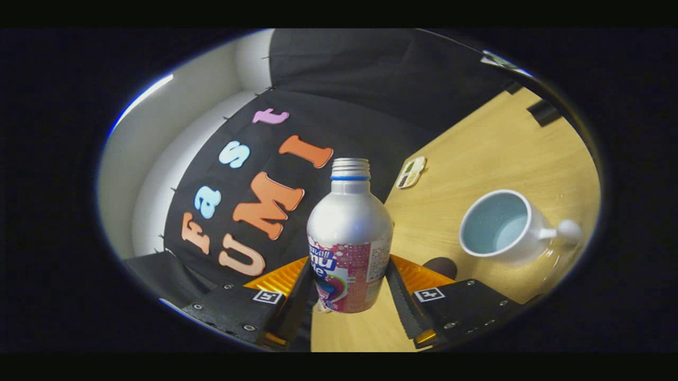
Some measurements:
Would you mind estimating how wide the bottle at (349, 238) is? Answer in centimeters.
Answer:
The bottle at (349, 238) measures 5.7 cm across.
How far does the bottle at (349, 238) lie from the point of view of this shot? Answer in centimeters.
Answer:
The bottle at (349, 238) lies at roughly 10.0 cm from the camera.
